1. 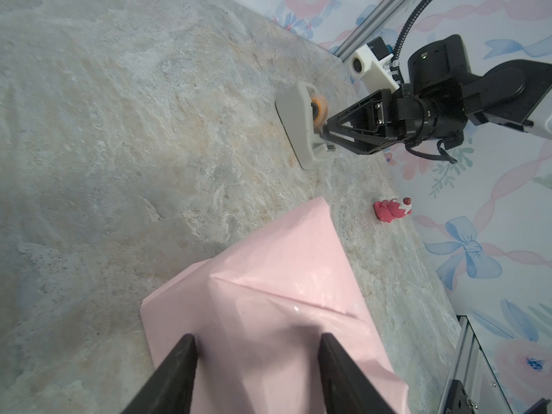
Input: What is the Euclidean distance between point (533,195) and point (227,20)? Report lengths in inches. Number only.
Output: 26.4
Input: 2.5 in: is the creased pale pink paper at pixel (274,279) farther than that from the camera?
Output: Yes.
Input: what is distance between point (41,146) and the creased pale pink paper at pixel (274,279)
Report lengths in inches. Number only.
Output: 7.7
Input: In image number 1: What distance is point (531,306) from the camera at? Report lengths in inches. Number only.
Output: 21.2
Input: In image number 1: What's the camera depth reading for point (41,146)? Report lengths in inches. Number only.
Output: 6.3
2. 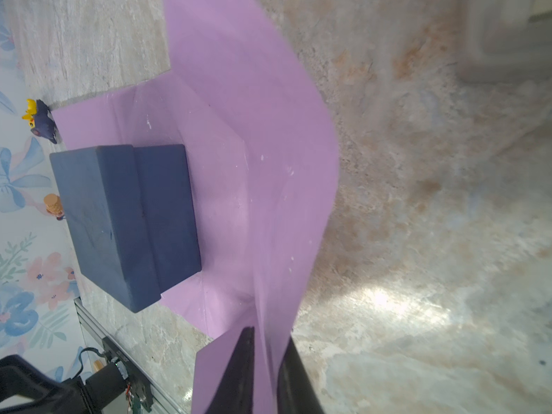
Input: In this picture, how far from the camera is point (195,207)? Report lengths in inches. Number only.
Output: 9.3
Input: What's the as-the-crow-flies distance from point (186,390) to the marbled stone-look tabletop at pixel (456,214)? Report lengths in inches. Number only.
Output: 15.9
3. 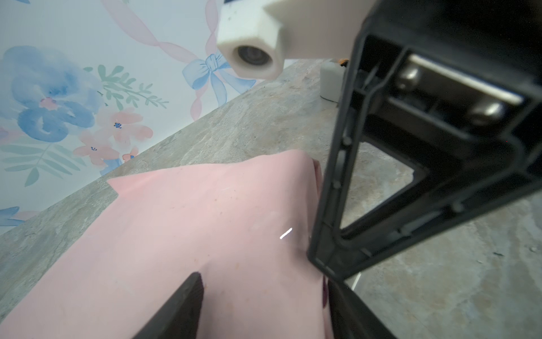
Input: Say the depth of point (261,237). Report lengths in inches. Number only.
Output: 4.1
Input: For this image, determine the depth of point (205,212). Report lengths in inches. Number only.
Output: 5.2
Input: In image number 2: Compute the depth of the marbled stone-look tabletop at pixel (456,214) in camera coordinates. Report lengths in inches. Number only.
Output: 4.7
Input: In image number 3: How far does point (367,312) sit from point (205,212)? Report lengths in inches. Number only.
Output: 4.0
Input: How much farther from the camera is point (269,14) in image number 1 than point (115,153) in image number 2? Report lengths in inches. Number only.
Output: 12.8
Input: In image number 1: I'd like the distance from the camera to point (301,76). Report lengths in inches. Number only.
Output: 18.8
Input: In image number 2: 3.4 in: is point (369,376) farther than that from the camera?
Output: Yes.
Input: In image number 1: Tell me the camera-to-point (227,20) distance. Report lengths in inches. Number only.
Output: 14.8
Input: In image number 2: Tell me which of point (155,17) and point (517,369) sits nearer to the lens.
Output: point (517,369)
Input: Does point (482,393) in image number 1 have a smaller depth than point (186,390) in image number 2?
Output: No.
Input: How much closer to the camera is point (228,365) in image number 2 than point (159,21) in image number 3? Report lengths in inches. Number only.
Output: 11.6
